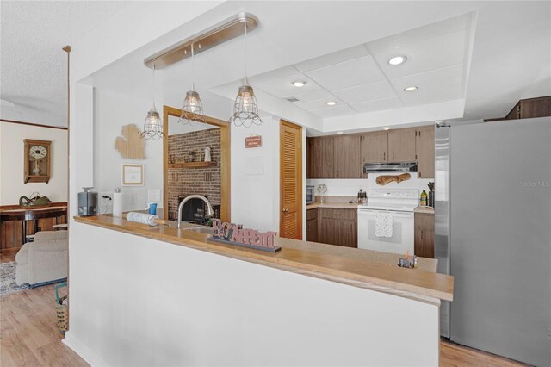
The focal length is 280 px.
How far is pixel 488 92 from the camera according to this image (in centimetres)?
261

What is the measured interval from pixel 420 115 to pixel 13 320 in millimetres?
5461

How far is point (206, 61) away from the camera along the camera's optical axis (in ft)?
6.54

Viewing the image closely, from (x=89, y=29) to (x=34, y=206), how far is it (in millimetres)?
5036

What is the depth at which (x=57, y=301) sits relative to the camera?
2.72 m

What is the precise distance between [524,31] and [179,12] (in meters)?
1.89

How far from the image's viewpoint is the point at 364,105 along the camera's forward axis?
3.96 m

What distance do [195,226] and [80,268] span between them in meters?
1.09

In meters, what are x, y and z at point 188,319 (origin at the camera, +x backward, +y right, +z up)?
(-1.62, -0.50, -0.78)

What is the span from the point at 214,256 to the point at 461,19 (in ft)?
7.02

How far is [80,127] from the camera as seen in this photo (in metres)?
2.39

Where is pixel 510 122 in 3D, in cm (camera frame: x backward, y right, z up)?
(-209, 175, 45)

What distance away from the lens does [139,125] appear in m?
2.85

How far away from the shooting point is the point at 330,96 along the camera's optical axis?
3512 millimetres

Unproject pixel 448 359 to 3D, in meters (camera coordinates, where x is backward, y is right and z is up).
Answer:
(-2.13, 1.32, -1.34)

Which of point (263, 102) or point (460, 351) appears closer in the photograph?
point (460, 351)

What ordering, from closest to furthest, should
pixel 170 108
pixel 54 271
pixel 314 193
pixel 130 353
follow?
1. pixel 130 353
2. pixel 170 108
3. pixel 54 271
4. pixel 314 193

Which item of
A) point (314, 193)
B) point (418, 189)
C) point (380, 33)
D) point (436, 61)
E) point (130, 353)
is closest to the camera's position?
point (380, 33)

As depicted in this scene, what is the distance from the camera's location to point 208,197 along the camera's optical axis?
5.31m

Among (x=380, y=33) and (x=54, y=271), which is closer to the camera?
(x=380, y=33)

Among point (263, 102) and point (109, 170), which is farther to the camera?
point (263, 102)

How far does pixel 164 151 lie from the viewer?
3.10 metres

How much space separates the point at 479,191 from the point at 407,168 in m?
2.39
